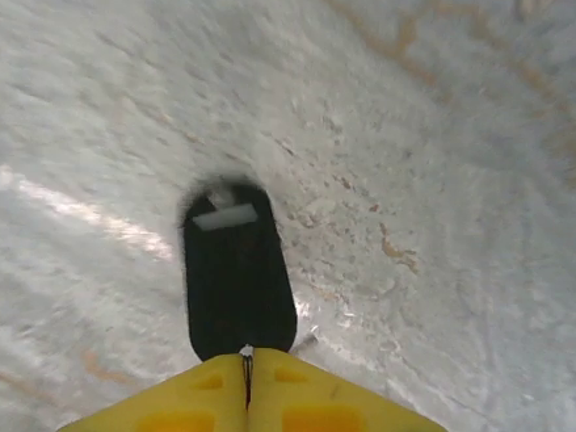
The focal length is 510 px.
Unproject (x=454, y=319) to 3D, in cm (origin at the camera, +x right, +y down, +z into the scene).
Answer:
(4.3, 2.7, 14.0)

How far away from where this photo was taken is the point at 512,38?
118 millimetres

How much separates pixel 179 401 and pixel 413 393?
9.1 cm

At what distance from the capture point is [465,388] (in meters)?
0.147

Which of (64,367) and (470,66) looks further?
(64,367)

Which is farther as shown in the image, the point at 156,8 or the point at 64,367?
the point at 64,367

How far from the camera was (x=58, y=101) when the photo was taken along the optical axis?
0.119 m

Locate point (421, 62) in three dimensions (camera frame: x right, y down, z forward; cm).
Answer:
(3.1, -3.5, 11.9)

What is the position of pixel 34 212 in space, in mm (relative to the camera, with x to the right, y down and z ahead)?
(-66, -1, 127)

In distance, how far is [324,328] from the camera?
140 millimetres

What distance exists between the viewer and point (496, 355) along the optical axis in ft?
0.471

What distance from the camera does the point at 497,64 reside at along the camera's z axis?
119 millimetres

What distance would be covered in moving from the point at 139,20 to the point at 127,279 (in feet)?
0.216

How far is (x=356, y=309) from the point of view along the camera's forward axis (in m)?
0.138

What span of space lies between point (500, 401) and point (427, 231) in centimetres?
5.5

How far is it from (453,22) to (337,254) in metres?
0.061

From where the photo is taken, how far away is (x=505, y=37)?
0.117 metres

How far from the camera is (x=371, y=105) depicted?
0.398ft

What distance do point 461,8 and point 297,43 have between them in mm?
37

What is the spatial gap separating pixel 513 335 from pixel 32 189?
0.131m
